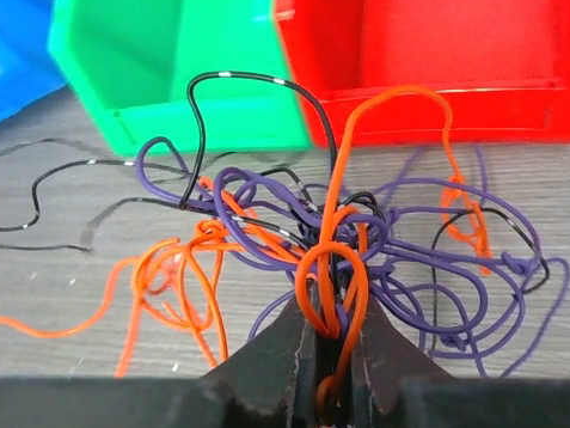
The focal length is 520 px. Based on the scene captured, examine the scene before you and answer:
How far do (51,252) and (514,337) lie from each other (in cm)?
28.9

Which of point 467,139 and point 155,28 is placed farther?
point 155,28

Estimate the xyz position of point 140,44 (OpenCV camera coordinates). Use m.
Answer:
(-0.080, -0.095, 0.306)

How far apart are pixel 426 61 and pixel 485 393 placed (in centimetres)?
25.3

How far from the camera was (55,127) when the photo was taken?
373 millimetres

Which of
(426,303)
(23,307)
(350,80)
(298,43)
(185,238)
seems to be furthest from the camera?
(23,307)

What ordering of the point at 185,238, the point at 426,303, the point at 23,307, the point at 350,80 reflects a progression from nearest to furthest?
the point at 426,303 < the point at 350,80 < the point at 185,238 < the point at 23,307

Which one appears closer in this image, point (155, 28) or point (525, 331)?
point (525, 331)

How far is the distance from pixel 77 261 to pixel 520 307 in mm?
268

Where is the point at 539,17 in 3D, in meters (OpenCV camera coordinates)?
(0.123, -0.095, 0.239)

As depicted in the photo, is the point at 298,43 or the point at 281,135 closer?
the point at 298,43

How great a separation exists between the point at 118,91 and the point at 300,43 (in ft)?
0.39

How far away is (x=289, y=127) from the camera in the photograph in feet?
0.81

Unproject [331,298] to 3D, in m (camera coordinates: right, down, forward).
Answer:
(0.011, 0.019, 0.118)

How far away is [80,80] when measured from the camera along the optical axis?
0.901 ft

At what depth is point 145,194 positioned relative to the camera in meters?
0.33

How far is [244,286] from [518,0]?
0.20m

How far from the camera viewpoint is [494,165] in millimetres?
239

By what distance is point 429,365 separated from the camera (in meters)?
0.08

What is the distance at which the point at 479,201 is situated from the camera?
0.24 metres

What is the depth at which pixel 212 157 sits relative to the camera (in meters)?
0.31

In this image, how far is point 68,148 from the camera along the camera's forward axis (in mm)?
364

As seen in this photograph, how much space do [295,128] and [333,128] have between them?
1.9 cm
